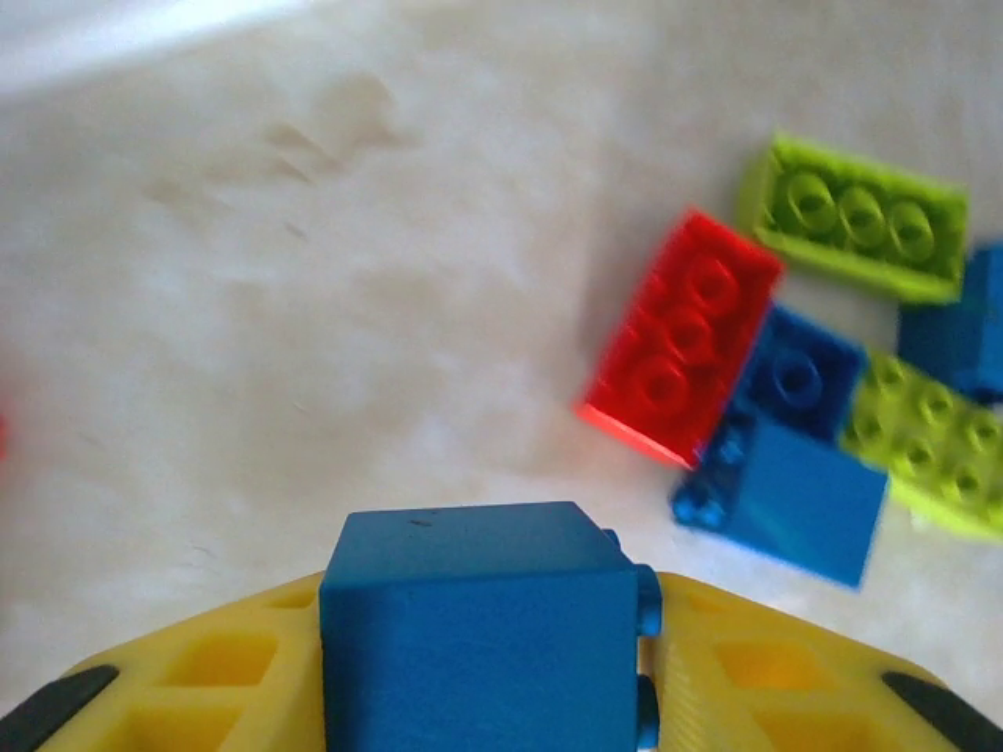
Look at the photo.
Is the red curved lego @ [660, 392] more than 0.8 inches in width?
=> yes
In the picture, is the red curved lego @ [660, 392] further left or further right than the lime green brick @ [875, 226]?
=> left
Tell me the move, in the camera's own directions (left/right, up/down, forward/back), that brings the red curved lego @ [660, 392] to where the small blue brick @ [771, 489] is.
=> 1.0 inches to the right, 0.9 inches down, 0.4 inches back
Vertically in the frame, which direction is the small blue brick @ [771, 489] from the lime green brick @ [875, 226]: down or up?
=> down
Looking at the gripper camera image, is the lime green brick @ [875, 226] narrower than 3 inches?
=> yes
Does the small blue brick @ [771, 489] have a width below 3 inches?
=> yes
